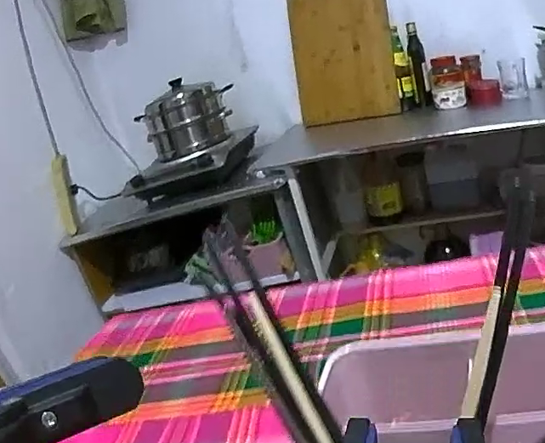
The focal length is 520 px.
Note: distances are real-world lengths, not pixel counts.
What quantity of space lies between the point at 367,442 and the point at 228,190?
4.159 feet

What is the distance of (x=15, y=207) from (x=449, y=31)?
1377mm

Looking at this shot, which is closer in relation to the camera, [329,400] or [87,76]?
[329,400]

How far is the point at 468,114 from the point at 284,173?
50.8 centimetres

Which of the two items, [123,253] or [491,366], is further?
[123,253]

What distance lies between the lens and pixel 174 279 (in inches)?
62.37

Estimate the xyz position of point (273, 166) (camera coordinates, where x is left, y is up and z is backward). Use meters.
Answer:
(0.001, 0.139, -1.323)

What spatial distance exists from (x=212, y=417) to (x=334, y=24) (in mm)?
1356

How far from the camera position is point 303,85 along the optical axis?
166.1 centimetres

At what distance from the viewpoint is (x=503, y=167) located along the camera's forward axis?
4.939 feet

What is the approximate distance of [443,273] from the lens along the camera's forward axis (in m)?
0.604

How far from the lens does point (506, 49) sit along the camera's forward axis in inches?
57.54

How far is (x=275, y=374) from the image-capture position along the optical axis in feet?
0.751

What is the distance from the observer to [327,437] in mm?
230

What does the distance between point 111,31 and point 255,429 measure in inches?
66.42

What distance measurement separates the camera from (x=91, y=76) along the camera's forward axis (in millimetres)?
1801

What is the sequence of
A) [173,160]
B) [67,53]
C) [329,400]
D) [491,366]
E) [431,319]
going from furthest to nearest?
[67,53] > [173,160] > [431,319] > [329,400] > [491,366]

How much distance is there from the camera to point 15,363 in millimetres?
1371

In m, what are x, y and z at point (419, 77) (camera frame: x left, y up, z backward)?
(-0.427, 0.450, -1.524)

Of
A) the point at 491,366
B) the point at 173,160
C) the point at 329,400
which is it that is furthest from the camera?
the point at 173,160

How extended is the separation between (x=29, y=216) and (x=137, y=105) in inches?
24.70

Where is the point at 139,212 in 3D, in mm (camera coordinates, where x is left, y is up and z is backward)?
(385, 35, -1485)

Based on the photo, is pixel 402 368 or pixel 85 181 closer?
pixel 402 368
